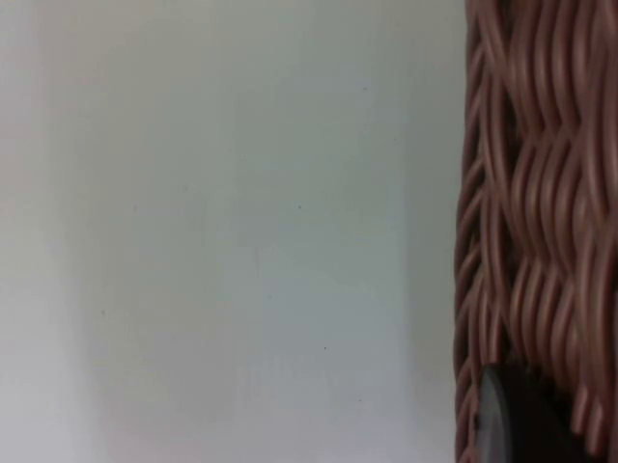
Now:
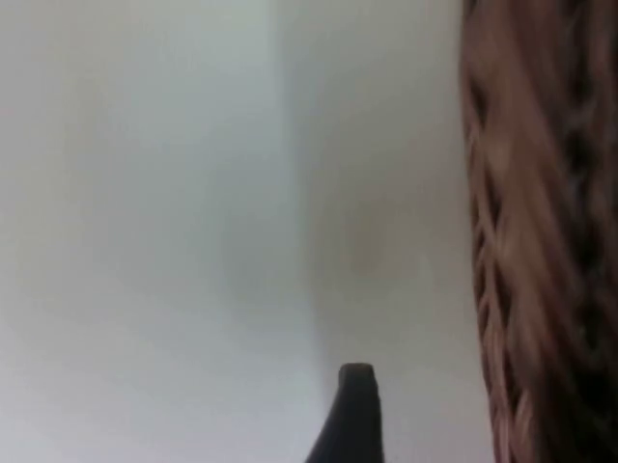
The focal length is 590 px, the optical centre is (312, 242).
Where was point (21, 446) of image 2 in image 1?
out of view
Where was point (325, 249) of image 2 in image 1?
[148, 35]
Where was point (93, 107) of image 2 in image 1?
out of view
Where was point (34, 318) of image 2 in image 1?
out of view
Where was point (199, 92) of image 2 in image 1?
out of view
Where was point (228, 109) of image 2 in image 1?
out of view
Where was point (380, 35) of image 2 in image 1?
out of view
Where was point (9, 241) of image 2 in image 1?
out of view
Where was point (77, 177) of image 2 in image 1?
out of view
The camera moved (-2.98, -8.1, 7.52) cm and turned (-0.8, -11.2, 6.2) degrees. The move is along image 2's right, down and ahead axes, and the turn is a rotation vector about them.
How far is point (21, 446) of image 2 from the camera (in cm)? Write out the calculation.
In image 1: out of view, so can't triangulate
Estimated depth ≈ 15.2 cm
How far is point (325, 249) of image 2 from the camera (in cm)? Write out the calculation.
In image 1: (148, 35)
Lens distortion: small
Corrected for the turn = (148, 35) rotated by (0.8, 11.2, -6.2) degrees = (246, 46)
Shift in y = 46 - 249 = -203 px
Pixels from centre = 46 - 242 = -196 px
Depth = (focal length * move down - pixels from centre * move ahead) / shift = (590 * (-8.1) - (-196) * 7.52) / (-203) = (-4779 - (-1473.92)) / (-203) = -3305.08 / (-203) = 16.3 cm
